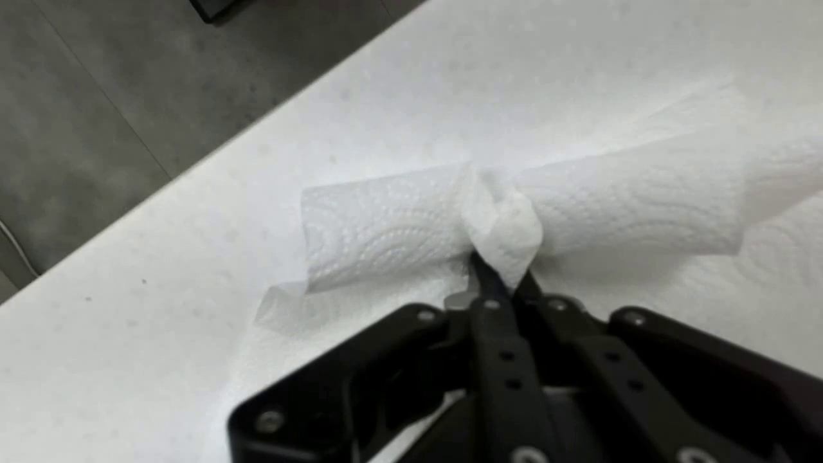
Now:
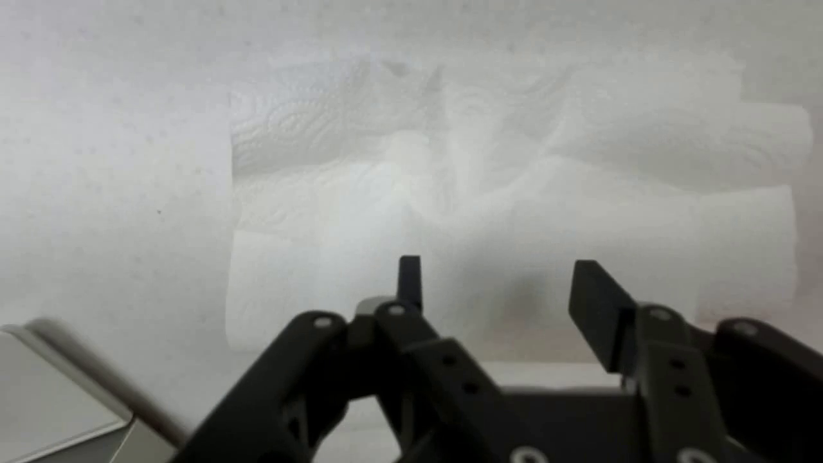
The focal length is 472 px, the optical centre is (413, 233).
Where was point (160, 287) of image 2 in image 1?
out of view
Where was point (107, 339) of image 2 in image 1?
out of view
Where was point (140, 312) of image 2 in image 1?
out of view
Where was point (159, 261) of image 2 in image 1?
out of view
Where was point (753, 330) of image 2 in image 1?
on the gripper
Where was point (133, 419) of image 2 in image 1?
out of view
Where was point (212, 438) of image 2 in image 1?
on the gripper
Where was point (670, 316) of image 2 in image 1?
on the gripper
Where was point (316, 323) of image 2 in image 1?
on the gripper
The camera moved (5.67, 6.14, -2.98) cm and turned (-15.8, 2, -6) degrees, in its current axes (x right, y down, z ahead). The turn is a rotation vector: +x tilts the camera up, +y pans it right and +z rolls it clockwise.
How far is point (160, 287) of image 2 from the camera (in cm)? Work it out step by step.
In image 1: out of view, so can't triangulate
Estimated depth ≈ 28.2 cm
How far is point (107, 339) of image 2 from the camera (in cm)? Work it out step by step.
In image 1: out of view, so can't triangulate
Estimated depth ≈ 30.7 cm
